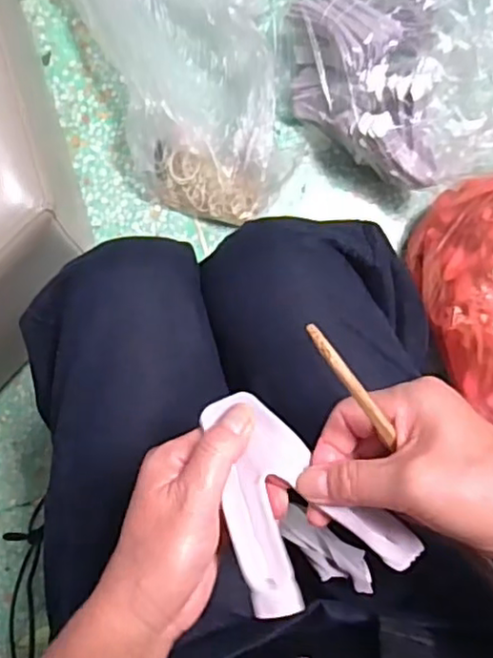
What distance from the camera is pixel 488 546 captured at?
0.279 metres

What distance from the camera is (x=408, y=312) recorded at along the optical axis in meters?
0.532

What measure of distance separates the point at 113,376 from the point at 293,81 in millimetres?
639

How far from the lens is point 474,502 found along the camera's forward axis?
27.6 cm

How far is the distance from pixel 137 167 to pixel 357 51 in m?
0.315

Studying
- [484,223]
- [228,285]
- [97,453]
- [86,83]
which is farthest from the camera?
[86,83]

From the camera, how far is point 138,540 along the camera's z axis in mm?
305

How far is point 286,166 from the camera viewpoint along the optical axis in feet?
2.818

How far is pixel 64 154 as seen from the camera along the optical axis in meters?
0.776

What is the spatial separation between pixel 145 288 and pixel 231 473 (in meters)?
0.165

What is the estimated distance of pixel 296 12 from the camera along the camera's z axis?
852 mm

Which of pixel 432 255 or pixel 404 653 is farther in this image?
pixel 432 255

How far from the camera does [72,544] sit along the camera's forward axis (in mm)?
428

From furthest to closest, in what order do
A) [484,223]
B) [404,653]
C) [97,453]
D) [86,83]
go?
[86,83] > [484,223] > [97,453] > [404,653]

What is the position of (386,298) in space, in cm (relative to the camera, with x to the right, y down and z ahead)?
(10.2, -2.2, 49.2)

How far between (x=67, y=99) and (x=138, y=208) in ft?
0.642

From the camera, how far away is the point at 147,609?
0.982 ft

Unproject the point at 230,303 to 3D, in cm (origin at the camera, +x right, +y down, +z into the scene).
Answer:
(-1.3, -1.8, 45.8)

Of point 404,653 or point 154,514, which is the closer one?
point 154,514

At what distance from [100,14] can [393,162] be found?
1.412 ft

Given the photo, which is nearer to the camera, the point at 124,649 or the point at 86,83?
the point at 124,649

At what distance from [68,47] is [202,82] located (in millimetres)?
217

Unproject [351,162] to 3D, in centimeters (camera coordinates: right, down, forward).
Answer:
(14.5, -23.7, 93.4)
